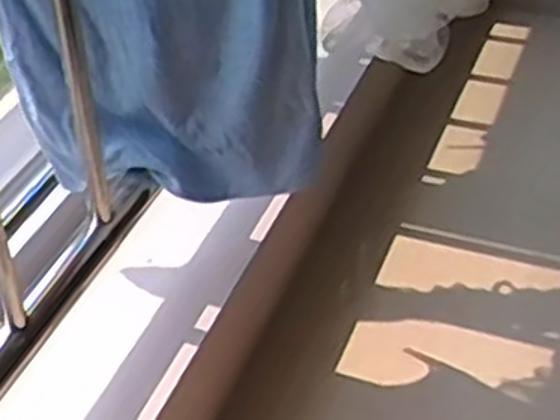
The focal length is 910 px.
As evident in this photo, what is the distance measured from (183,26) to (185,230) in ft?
0.793

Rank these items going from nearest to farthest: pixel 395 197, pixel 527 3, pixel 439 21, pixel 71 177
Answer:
pixel 439 21 → pixel 71 177 → pixel 395 197 → pixel 527 3

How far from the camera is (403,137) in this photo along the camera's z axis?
128.5cm

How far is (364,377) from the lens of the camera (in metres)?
1.017

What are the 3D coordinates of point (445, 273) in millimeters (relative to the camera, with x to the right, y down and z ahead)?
(194, 74, 1111)

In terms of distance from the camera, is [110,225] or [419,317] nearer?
[110,225]

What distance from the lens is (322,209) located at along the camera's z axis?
92.0 centimetres

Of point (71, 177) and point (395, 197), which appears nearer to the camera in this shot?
point (71, 177)

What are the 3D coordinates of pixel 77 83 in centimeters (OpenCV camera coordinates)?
(-15.6, -9.7, 68.5)

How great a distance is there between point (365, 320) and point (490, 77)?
1.787 feet

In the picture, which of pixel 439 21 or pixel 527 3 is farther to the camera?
pixel 527 3

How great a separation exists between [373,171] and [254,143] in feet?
1.681

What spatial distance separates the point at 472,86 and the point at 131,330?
0.757 meters

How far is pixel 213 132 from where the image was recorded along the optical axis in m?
0.808

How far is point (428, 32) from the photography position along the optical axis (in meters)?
0.726

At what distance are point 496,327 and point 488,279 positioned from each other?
69mm

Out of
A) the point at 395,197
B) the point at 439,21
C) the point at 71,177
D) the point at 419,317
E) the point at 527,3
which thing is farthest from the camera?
the point at 527,3

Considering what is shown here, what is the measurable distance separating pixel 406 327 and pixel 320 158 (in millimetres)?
298

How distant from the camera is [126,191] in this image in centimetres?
79.5

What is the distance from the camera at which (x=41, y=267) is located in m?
0.855

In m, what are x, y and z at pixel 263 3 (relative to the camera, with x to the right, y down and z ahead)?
(-0.013, -0.166, 0.725)

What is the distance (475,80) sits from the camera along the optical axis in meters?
1.418

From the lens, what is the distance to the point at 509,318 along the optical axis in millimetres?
1067
